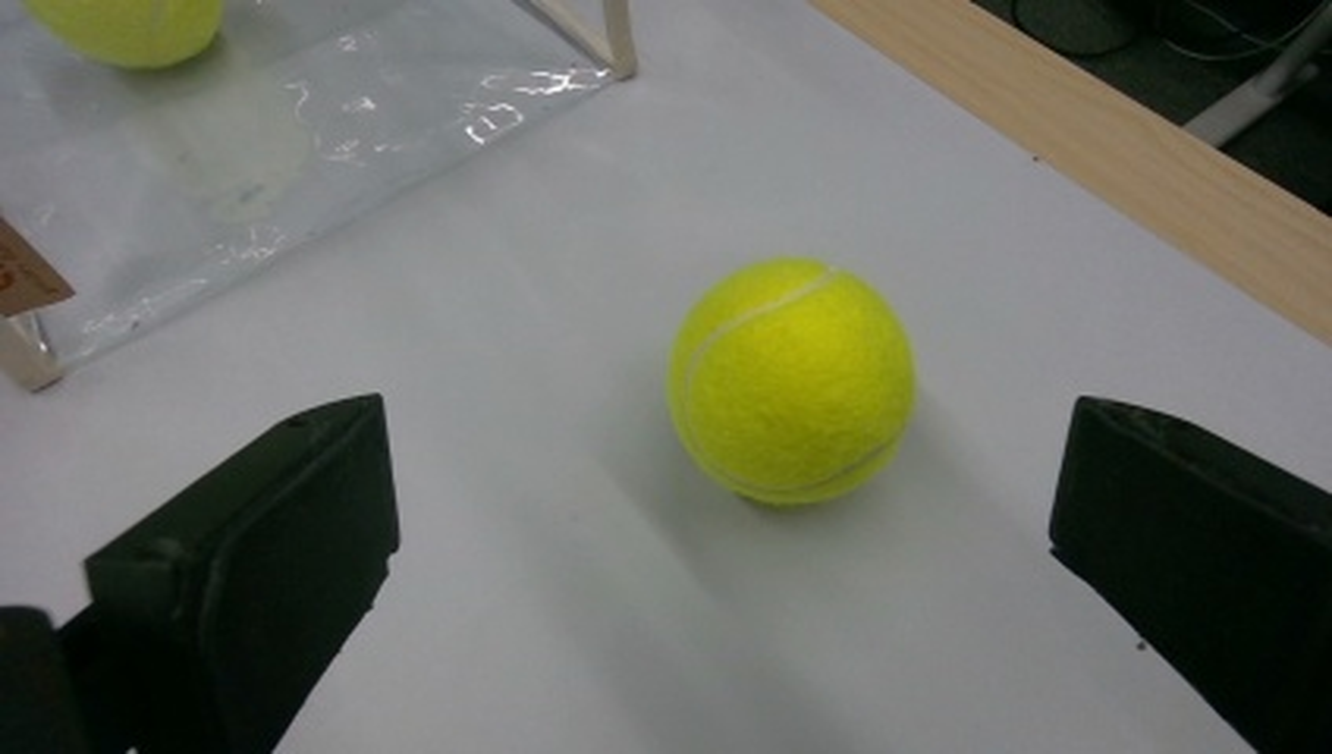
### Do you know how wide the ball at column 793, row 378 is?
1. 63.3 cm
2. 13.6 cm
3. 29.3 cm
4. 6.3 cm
4.

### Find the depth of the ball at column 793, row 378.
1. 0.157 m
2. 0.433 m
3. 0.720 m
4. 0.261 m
1.

